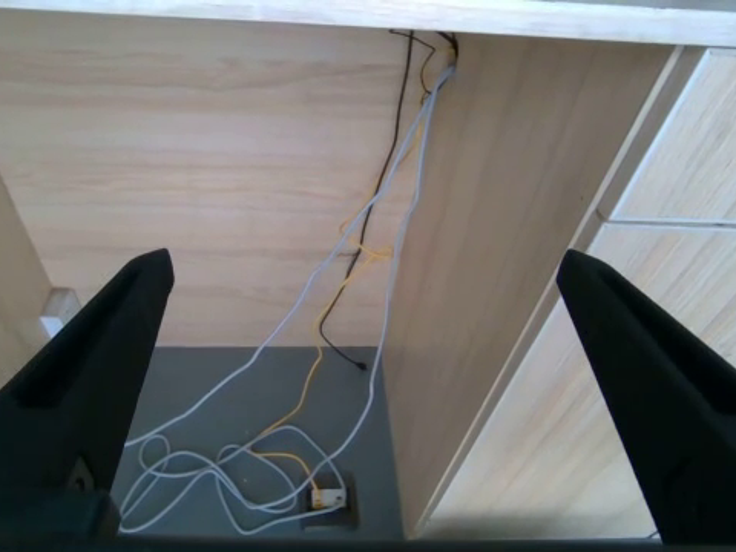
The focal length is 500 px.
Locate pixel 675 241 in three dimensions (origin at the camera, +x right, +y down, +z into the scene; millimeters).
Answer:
(231, -26, 410)

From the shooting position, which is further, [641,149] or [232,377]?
[232,377]

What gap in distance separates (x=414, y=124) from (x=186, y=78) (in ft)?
1.150

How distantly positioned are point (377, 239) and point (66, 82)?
0.579 metres

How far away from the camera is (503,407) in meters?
0.578

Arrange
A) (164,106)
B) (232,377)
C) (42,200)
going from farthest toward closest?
(232,377)
(42,200)
(164,106)

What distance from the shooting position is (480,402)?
622 mm

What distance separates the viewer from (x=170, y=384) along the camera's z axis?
3.699 ft

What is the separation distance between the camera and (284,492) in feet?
3.302

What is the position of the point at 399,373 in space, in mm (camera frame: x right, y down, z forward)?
(61, 197, 1044)

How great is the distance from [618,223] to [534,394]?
0.769 ft

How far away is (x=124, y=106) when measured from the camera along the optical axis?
78.7 centimetres

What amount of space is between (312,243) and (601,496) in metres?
0.633

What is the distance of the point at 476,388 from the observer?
0.635 m

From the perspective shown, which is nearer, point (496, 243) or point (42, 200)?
point (496, 243)

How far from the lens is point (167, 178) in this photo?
34.69 inches

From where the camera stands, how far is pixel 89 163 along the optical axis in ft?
2.776

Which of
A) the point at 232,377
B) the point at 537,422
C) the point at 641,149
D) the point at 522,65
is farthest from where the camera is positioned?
the point at 232,377

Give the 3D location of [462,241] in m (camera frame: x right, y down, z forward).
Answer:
(0.122, -0.044, 0.691)

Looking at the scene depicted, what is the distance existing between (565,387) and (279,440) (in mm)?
687

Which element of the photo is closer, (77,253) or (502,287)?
(502,287)

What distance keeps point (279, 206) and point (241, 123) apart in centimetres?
17.0

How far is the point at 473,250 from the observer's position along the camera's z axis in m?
0.652
